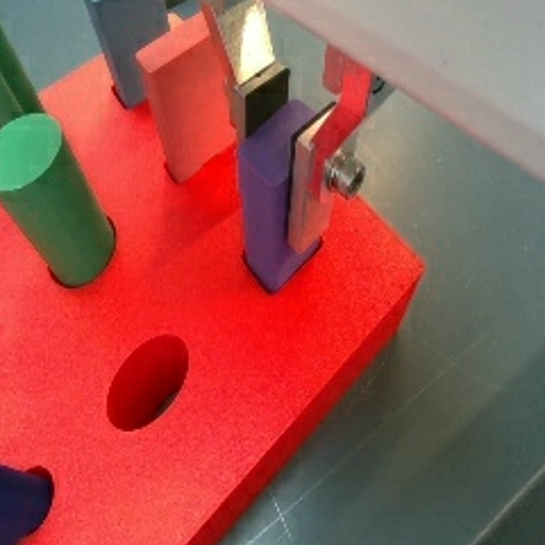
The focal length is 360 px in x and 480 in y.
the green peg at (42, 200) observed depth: 134 mm
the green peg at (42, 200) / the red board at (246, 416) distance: 102 mm
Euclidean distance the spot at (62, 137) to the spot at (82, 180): 16 mm
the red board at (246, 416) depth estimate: 144 mm
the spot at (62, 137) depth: 138 mm
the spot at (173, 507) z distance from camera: 129 mm
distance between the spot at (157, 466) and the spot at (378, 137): 229 mm
